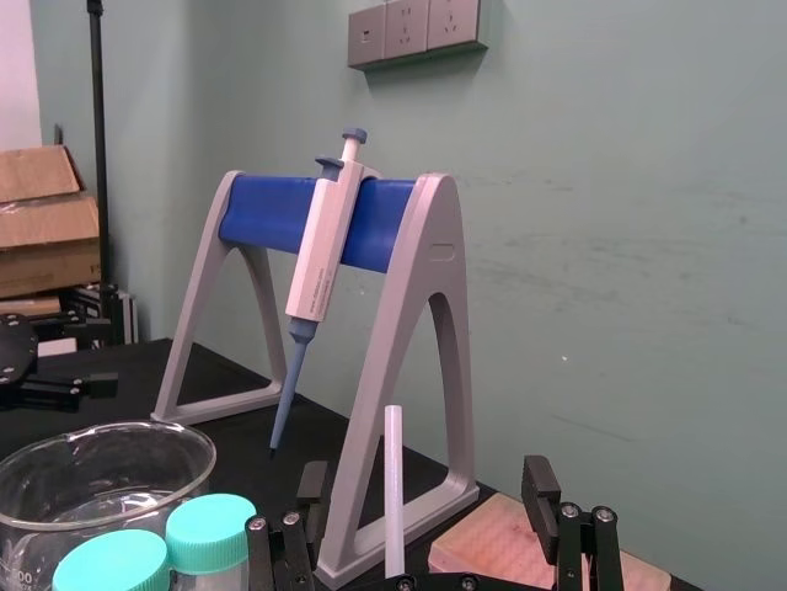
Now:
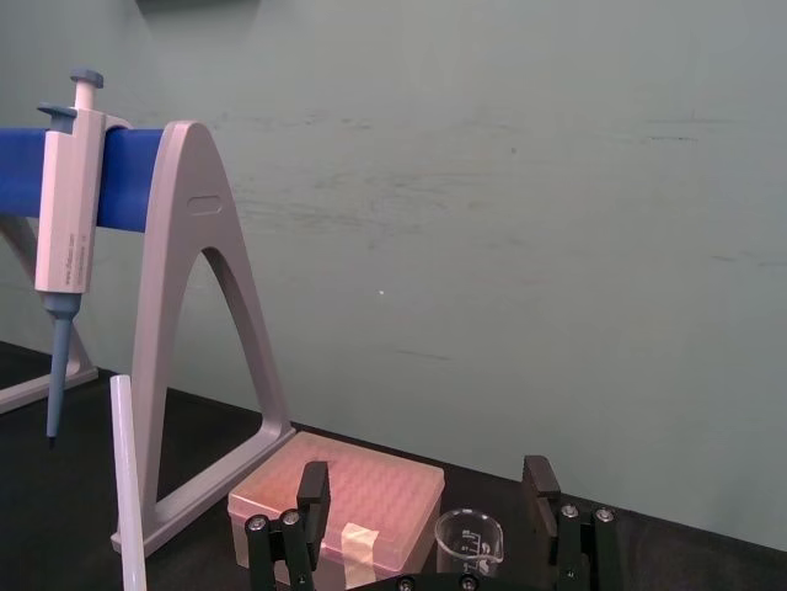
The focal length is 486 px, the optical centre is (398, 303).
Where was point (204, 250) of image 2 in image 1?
[433, 295]
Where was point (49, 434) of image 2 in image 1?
[272, 445]
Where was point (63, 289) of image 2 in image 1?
[307, 317]
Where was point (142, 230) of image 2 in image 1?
[383, 271]
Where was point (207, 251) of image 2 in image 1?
[434, 296]
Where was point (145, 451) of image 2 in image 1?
[357, 480]
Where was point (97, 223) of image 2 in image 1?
[341, 261]
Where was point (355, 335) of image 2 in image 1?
[530, 399]
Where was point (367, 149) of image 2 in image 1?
[567, 211]
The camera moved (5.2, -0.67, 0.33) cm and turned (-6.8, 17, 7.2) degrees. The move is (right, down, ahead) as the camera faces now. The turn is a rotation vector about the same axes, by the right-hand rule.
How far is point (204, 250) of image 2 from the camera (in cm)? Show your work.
Same point in image 1: (433, 295)
Lens distortion: small
Corrected for the turn = (433, 295) rotated by (6.8, -17, -7.2) degrees = (282, 241)
Parallax in x = 282 - 204 = 78 px
Pixels from centre = 282 - 398 = -116 px
Depth = (focal length * move right - pixels from centre * move ahead) / parallax = (486 * 5.2 - (-116) * 0.33) / 78 = (2527.2 - (-38.28)) / 78 = 2565.48 / 78 = 32.9 cm
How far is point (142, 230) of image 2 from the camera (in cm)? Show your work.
Same point in image 1: (383, 271)
Lens distortion: small
Corrected for the turn = (383, 271) rotated by (6.8, -17, -7.2) degrees = (224, 220)
Parallax in x = 224 - 142 = 82 px
Pixels from centre = 224 - 398 = -174 px
Depth = (focal length * move right - pixels from centre * move ahead) / parallax = (486 * 5.2 - (-174) * 0.33) / 82 = (2527.2 - (-57.42)) / 82 = 2584.62 / 82 = 31.5 cm
